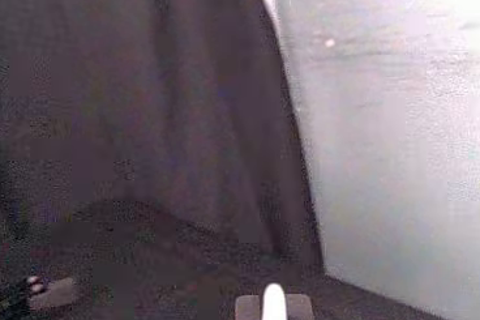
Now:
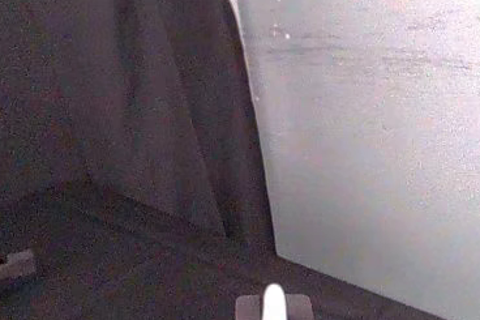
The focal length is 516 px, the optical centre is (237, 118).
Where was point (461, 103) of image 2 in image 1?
out of view
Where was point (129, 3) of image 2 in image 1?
[166, 16]
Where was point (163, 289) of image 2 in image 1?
[208, 312]
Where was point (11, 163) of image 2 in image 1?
[53, 182]
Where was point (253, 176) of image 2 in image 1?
[299, 190]
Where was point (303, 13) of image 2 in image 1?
[345, 18]
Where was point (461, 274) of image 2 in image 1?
out of view
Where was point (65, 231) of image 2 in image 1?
[108, 251]
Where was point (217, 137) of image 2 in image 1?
[259, 150]
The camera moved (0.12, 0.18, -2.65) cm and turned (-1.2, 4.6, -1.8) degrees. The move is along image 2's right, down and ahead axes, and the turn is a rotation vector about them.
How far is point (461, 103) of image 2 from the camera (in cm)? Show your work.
Same point in image 1: out of view, so can't triangulate
Depth by eye ≈ 67.8 cm
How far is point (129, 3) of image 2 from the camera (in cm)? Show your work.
Same point in image 1: (166, 16)
Lens distortion: small
With the camera's turn undone = (166, 16) rotated by (1.2, -4.6, 1.8) degrees = (126, 0)
Disparity in x = 126 - 129 = -3 px, too small to triangulate
Depth by eye ≈ 83.4 cm
